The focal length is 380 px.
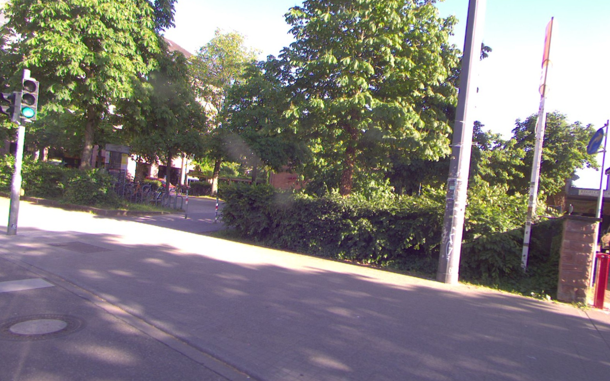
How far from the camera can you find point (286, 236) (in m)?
10.2

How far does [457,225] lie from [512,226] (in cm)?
147

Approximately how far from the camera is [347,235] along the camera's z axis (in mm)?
9354

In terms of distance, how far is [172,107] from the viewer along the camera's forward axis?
18544mm

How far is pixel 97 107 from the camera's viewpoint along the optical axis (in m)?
17.8

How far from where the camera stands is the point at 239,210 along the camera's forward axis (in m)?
11.1

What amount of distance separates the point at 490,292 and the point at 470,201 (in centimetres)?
227

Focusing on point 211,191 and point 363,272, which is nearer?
point 363,272

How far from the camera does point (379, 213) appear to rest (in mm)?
9216

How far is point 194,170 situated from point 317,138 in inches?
1943

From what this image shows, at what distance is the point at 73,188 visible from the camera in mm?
14803

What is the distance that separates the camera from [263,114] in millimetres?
27399

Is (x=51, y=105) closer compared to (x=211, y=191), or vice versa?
(x=51, y=105)

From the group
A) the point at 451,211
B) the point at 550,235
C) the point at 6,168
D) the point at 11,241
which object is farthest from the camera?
the point at 6,168

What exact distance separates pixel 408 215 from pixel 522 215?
247cm

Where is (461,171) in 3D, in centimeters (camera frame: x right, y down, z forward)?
(317, -38, 760)

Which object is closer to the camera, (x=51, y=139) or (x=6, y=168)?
(x=6, y=168)

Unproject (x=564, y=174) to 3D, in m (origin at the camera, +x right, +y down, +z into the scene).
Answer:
(21.52, -1.28, 30.70)

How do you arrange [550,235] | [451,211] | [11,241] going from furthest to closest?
[550,235] > [11,241] > [451,211]

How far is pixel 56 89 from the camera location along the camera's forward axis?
48.9 feet

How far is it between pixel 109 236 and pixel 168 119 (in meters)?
8.22

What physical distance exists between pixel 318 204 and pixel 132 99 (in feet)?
31.4

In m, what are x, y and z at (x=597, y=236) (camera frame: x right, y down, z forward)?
(5.36, 0.81, 6.69)
